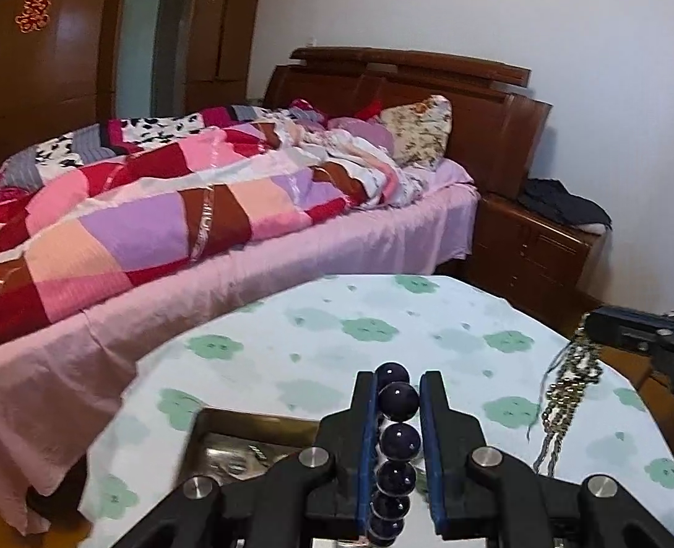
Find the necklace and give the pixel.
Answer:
(571, 391)

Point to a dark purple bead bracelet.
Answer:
(399, 443)

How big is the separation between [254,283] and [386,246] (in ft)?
1.539

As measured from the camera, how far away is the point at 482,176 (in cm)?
157.8

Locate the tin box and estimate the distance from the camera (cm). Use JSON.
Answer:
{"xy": [243, 418], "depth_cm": 29.3}

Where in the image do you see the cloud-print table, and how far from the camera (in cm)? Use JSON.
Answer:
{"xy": [330, 341], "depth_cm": 44.1}

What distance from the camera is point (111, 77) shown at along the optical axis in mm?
2136

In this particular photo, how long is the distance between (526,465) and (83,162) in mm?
1705

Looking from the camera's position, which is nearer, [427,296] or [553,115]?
[427,296]

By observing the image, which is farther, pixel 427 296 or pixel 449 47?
pixel 449 47

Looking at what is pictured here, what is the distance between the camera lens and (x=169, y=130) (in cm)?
176.9

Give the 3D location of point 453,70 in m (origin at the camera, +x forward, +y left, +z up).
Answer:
(1.626, -0.541, 1.011)

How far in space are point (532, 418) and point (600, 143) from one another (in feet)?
5.179

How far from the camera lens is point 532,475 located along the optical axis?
0.208 feet

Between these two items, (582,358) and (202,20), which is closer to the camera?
(582,358)

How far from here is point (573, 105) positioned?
137.9cm

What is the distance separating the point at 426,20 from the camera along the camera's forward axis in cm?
178.1

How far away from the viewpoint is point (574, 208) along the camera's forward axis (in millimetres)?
1363

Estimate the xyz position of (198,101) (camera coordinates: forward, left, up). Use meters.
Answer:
(2.880, 1.229, 1.453)

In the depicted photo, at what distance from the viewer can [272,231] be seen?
3.259ft

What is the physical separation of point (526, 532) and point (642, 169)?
5.978 ft
